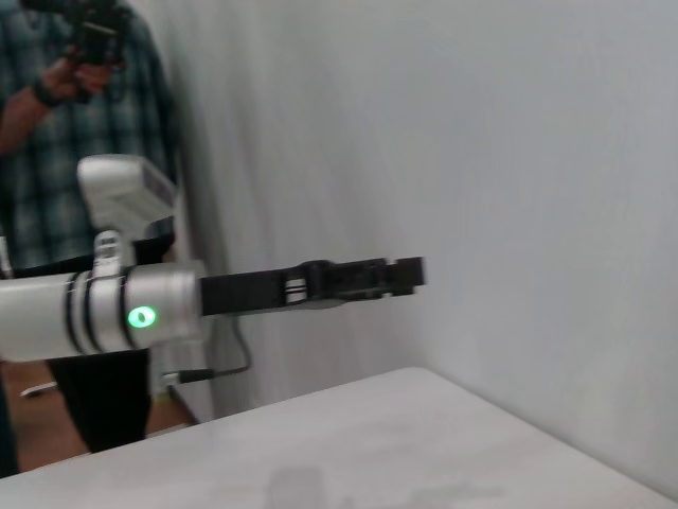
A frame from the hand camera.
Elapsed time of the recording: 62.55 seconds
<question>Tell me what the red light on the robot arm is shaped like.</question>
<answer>The light is green, and it's roundish.</answer>
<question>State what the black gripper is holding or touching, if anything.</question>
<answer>The black gripper doesn't appear to be holding or touching anything.</answer>
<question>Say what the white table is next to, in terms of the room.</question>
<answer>The white table is next to a pale wall.</answer>
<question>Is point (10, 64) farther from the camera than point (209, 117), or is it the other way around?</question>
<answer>point (209, 117)</answer>
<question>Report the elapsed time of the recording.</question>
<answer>62.55 seconds</answer>
